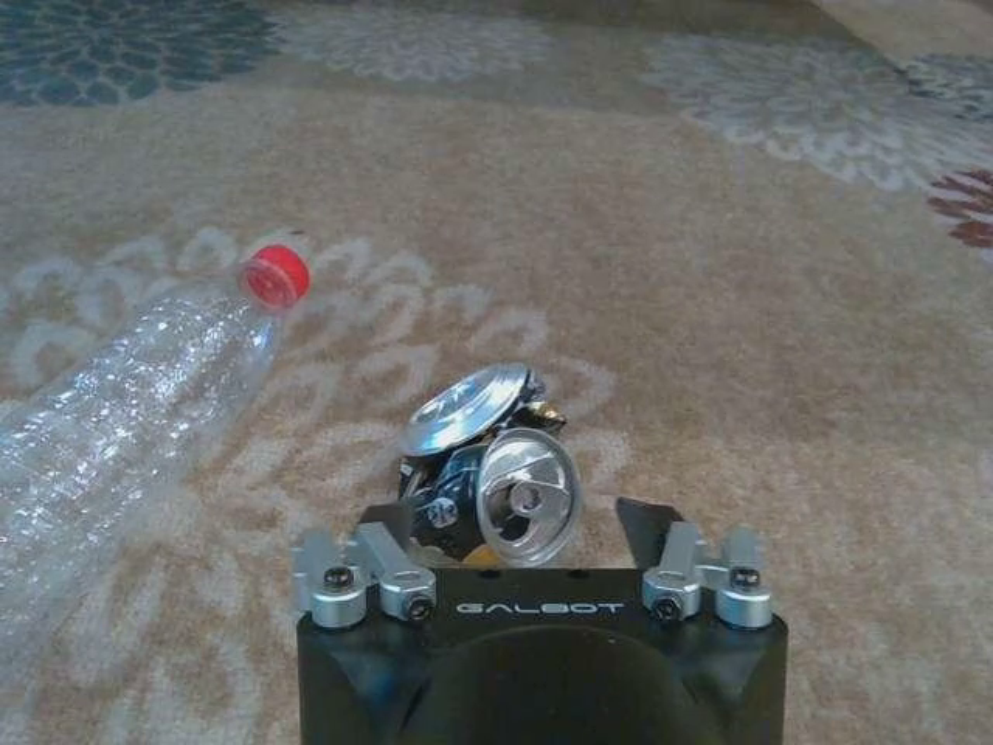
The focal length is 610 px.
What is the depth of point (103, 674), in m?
0.21
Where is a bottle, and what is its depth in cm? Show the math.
Location: (101, 441)
Endpoints: (52, 383), (170, 482)
Size in the image = sqrt((170 - 52)^2 + (482 - 383)^2) = 154 px
Physical size ≈ 6.4 cm
Depth = focal length * physical size / size in the image = 610 * 6.4 / 154 = 25.4 cm
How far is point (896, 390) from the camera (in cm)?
34.6
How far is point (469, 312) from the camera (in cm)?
36.5
